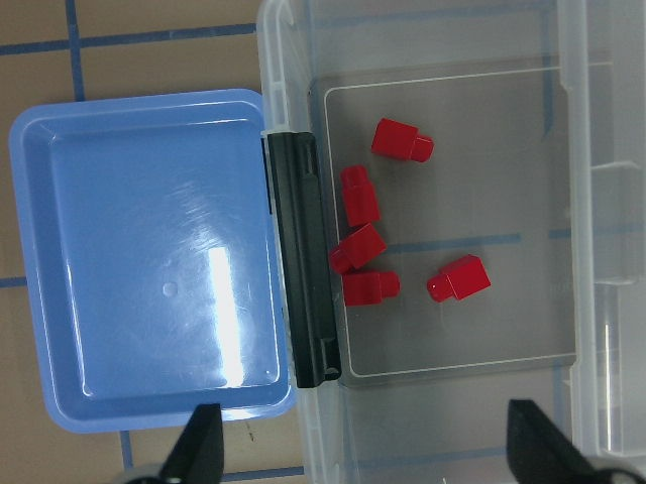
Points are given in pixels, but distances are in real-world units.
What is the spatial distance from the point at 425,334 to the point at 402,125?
0.22 meters

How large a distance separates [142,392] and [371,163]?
0.35 m

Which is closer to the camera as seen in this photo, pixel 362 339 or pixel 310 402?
pixel 310 402

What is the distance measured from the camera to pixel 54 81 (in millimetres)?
480

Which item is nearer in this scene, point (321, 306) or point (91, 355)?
point (321, 306)

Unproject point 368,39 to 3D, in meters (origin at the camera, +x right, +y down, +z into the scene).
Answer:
(0.044, -0.209, 0.478)

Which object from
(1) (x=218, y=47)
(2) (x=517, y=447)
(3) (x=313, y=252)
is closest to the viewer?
(2) (x=517, y=447)

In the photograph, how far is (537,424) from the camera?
127 millimetres

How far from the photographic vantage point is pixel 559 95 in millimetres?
486

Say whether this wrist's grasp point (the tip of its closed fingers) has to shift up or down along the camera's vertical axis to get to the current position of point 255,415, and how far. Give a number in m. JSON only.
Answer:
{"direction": "down", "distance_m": 0.123}

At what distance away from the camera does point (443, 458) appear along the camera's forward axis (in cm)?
51.8

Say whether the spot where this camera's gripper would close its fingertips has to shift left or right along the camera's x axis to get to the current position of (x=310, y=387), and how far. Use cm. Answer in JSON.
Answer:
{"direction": "left", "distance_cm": 2.3}

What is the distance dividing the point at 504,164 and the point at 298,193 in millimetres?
274

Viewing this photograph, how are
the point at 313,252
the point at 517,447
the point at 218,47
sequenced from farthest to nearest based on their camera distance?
the point at 218,47
the point at 313,252
the point at 517,447

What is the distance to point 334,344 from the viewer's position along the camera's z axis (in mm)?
335

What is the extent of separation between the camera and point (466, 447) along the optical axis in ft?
1.70

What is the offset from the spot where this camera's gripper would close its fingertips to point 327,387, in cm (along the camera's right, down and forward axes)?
(-1.1, 5.0, 18.9)

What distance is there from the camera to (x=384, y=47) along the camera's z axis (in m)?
0.48

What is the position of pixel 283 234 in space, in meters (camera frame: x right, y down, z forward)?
(-0.029, -0.006, 0.317)

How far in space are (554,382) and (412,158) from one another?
0.961 feet

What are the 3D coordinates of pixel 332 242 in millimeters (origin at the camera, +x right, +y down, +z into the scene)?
(7, -2, 493)

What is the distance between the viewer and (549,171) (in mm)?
493

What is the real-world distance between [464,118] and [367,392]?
31.0 cm

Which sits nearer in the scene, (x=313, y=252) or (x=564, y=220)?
(x=313, y=252)

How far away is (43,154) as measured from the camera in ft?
1.57

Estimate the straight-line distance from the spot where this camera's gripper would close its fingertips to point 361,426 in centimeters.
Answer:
38.1

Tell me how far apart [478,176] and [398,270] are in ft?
0.43
